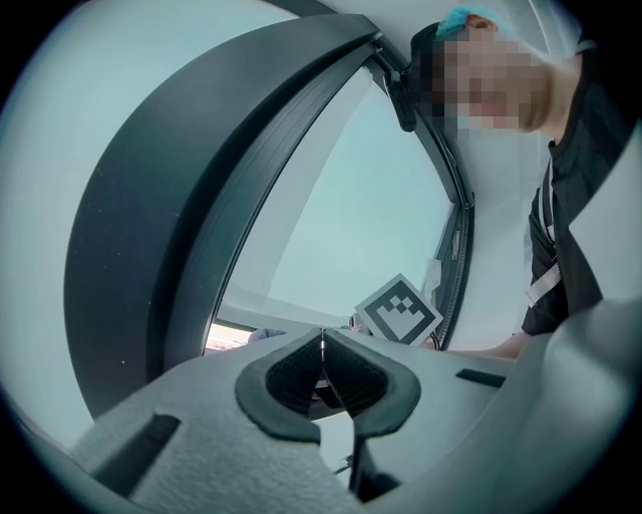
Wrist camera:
Prompt: Could you figure out which of point (326,229) and point (367,283) is farther away? Reply in plain English.
Response: Point (367,283), I'd say.

Prompt: Is point (426,215) nearer the camera than point (277,267) is? Write 1 for yes and 0 for no.
Response: 0

Prompt: depth from camera for point (271,283)
[inches] Reply in plain English.
Response: I'd estimate 12.4 inches.

Prompt: If you measured from the camera, would point (362,199) or point (410,227) be closer? Reply in plain English.
Response: Point (362,199) sits closer.

